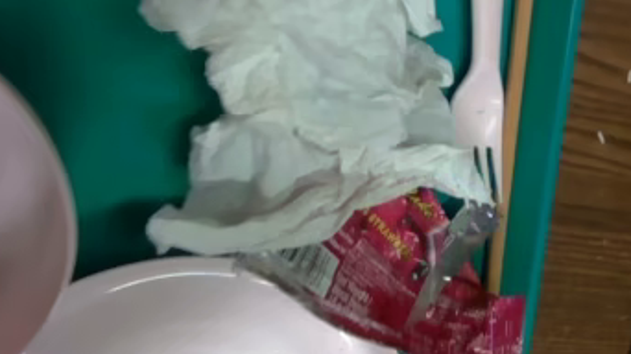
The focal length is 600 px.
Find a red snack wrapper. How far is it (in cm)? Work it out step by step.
Pixel: (357, 275)
Opposite edges: (375, 340), (442, 210)
Span in the image = √((442 - 375)² + (340 - 210)²) = 146 px
True span ≈ 5.7 cm
Depth = focal length × true span / span in the image = 600 × 5.7 / 146 = 23.4 cm
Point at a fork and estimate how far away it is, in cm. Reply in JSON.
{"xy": [476, 106], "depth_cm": 24.3}
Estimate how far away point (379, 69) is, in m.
0.18
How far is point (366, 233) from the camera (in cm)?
23.7
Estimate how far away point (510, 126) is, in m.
0.25
